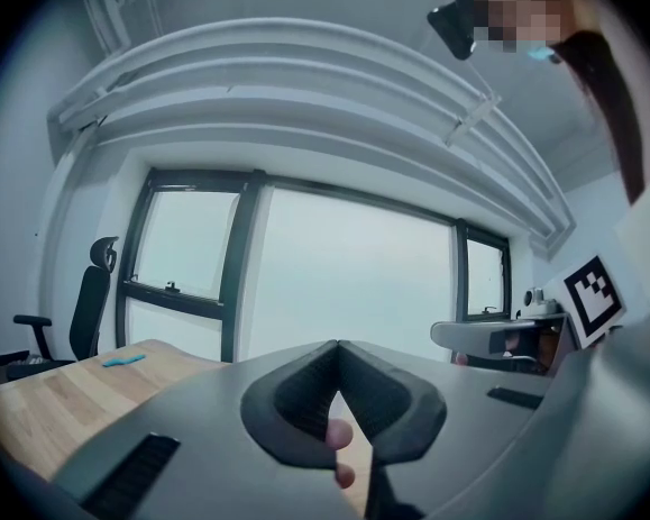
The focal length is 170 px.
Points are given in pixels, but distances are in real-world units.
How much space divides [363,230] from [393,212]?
1.014 feet

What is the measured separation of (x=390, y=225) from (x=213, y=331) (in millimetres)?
1378

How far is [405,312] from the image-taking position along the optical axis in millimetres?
1119

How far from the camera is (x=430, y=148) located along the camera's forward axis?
0.878 meters

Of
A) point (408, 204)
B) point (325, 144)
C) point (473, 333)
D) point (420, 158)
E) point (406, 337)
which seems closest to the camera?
point (473, 333)

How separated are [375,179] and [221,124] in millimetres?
1009

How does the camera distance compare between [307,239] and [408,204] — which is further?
[408,204]

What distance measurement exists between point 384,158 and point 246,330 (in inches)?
52.16

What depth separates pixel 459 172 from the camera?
0.995 meters

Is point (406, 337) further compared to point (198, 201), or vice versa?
point (406, 337)

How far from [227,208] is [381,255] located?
1.085m

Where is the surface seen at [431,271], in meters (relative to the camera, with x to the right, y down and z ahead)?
(0.848, 0.090, 1.207)

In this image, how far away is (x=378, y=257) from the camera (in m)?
1.146

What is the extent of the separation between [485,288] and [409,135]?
1.570m

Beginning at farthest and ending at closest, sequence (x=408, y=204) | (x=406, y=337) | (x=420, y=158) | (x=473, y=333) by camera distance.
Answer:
1. (x=408, y=204)
2. (x=406, y=337)
3. (x=420, y=158)
4. (x=473, y=333)

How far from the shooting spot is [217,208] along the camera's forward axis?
0.989m

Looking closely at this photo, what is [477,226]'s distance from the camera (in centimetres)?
128.8

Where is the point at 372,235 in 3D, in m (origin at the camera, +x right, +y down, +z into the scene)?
(0.333, -0.176, 1.163)

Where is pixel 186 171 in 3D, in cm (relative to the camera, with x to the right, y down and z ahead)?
(-100.0, -63.8, 95.4)

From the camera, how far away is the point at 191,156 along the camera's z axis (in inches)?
32.83

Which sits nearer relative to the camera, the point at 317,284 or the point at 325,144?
the point at 325,144

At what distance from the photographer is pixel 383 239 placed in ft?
3.847

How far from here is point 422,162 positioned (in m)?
0.945
